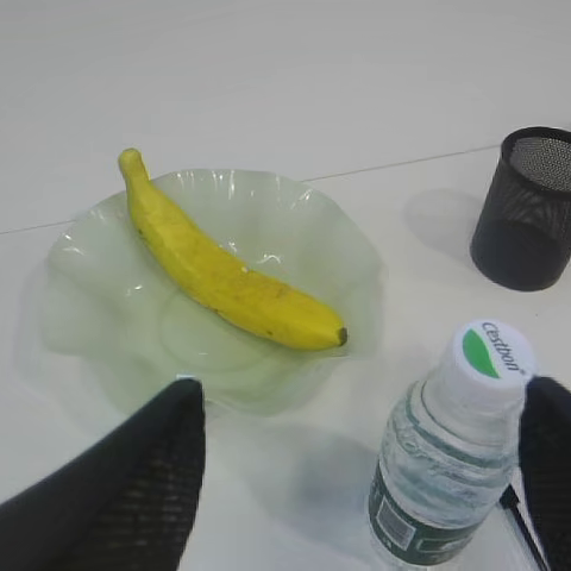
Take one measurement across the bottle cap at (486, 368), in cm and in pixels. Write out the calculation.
Physical size ≈ 3.3 cm
Edge pixels: (470, 405), (507, 326)
Size in pixels = sqrt((507 - 470)^2 + (405 - 326)^2) = 87 px
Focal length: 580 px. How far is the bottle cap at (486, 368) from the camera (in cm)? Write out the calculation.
Distance = focal length * physical size / size in pixels = 580 * 3.3 / 87 = 22.0 cm
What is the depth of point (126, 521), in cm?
8.4
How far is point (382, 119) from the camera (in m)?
0.631
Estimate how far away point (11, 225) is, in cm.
47.5
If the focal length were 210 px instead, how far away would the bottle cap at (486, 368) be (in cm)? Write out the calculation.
Distance = focal length * physical size / size in pixels = 210 * 3.3 / 87 = 8.0 cm
